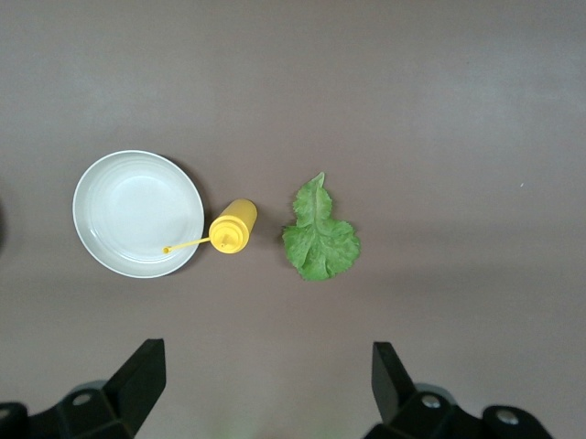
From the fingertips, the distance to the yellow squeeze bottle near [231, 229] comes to 0.263 m.
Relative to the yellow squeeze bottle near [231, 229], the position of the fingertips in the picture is lower.
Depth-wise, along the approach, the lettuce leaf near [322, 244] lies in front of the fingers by 0.391 m.
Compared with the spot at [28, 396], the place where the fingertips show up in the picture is higher.
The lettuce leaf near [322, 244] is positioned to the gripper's right.
